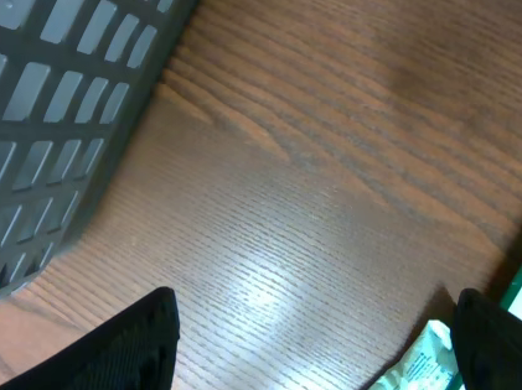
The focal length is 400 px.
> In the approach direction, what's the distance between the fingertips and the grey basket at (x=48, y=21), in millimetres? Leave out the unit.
94
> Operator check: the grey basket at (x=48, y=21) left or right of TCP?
left
